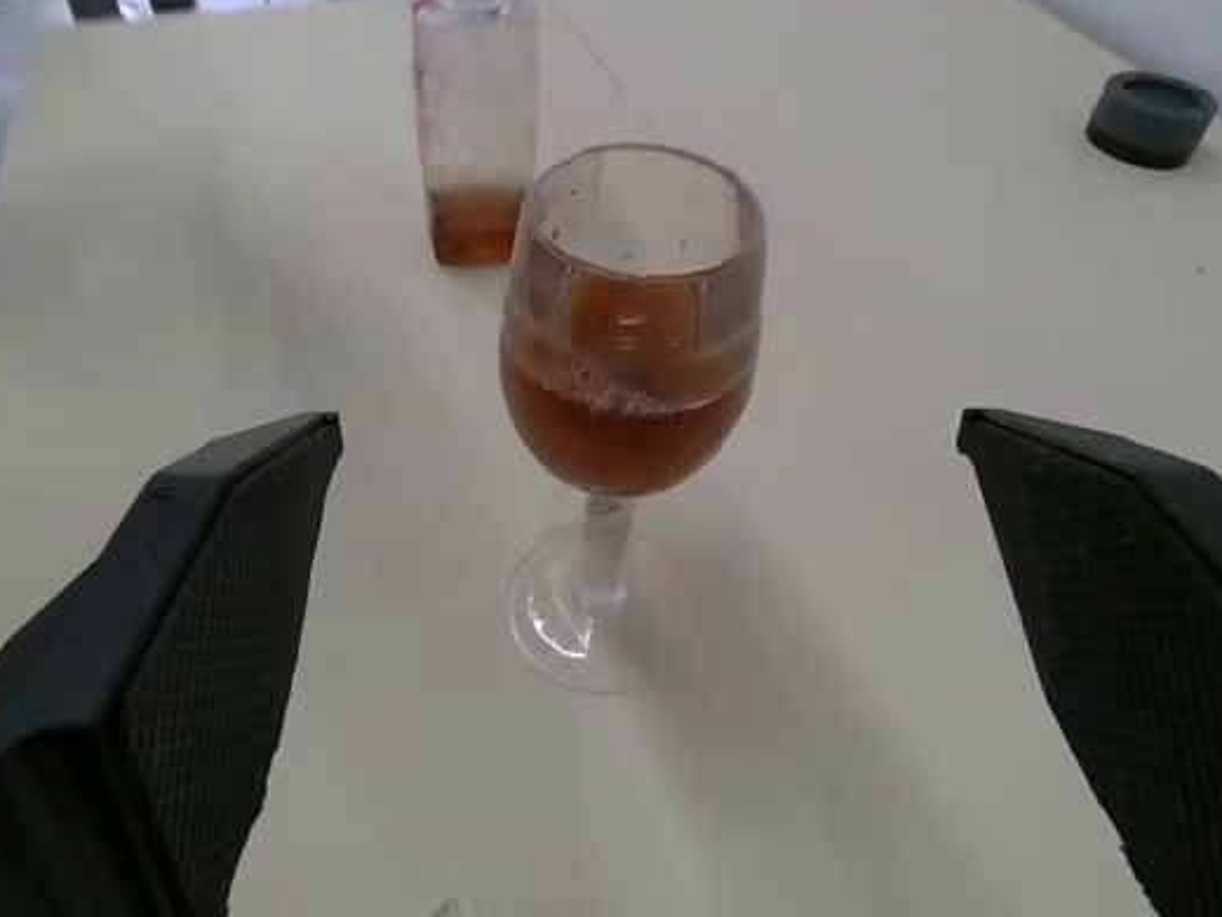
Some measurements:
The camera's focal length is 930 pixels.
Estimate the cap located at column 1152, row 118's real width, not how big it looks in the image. About 6 centimeters, judging by the image.
